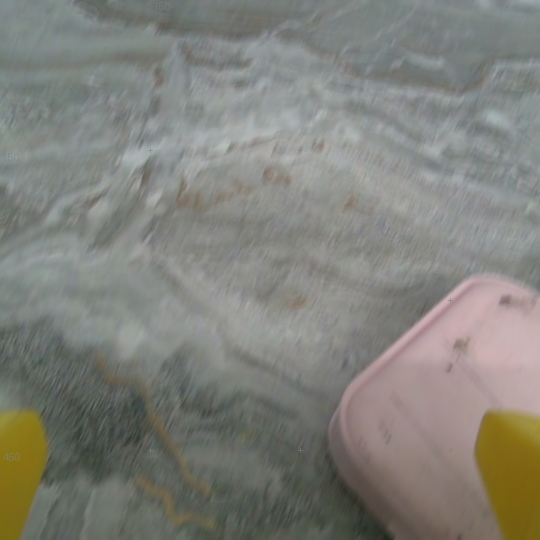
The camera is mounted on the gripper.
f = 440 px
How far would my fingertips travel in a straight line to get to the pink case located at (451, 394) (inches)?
2.5
